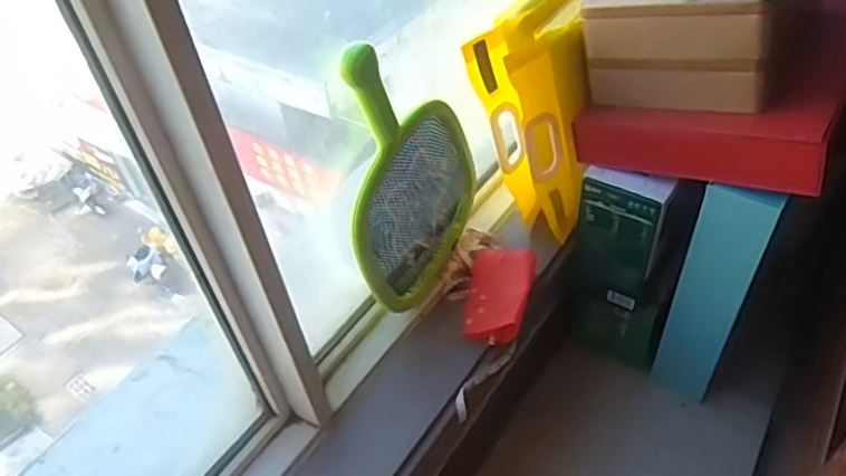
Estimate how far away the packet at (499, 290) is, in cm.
83.2
